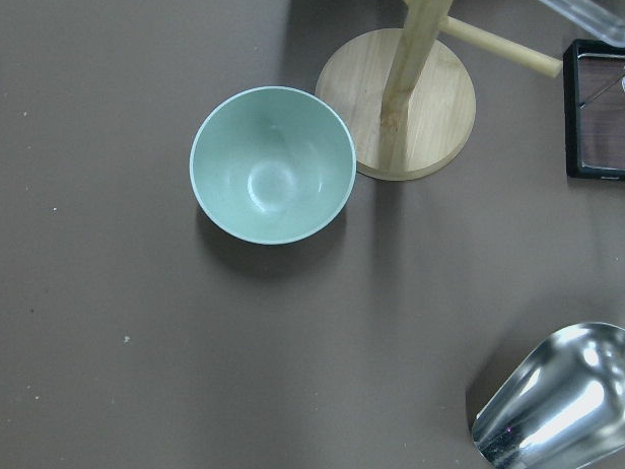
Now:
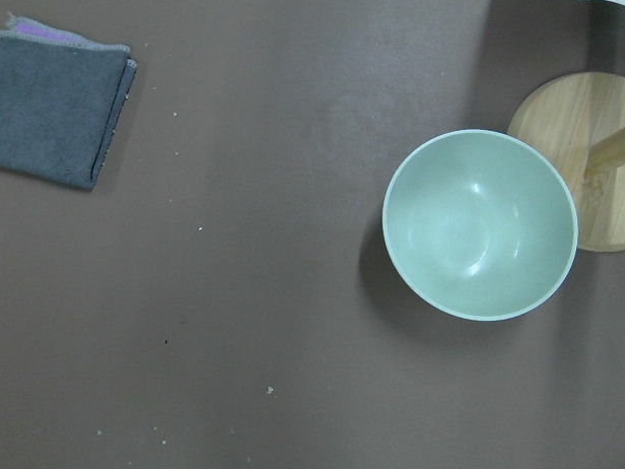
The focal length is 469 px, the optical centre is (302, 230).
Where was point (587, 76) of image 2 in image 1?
[377, 33]
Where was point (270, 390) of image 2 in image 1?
[126, 339]
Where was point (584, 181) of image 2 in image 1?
[381, 121]
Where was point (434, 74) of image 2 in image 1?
[249, 49]
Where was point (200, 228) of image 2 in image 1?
[55, 208]
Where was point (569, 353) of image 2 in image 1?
[385, 269]
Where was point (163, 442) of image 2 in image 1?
[37, 397]
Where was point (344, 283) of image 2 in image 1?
[185, 238]
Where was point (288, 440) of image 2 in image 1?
[146, 379]
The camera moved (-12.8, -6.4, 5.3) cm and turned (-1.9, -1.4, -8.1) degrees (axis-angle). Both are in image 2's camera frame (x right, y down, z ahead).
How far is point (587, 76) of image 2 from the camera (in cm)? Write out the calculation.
Same point in image 1: (377, 33)
Lens distortion: small
Corrected for the turn = (377, 33) rotated by (1.9, 1.4, 8.1) degrees = (419, 27)
Shift in x = 419 - 587 = -168 px
Pixels from centre = 419 - 302 = 117 px
Depth = (focal length × move right - pixels from centre × move ahead) / shift = (469 × (-12.8) - 117 × 5.3) / (-168) = (-6003.2 - 620.1) / (-168) = -6623.3 / (-168) = 39.4 cm
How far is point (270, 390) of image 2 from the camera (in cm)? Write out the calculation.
Same point in image 1: (126, 339)
Lens distortion: small
Corrected for the turn = (126, 339) rotated by (1.9, 1.4, 8.1) degrees = (128, 297)
Shift in x = 128 - 270 = -142 px
Pixels from centre = 128 - 302 = -174 px
Depth = (focal length × move right - pixels from centre × move ahead) / shift = (469 × (-12.8) - (-174) × 5.3) / (-142) = (-6003.2 - (-922.2)) / (-142) = -5081 / (-142) = 35.8 cm
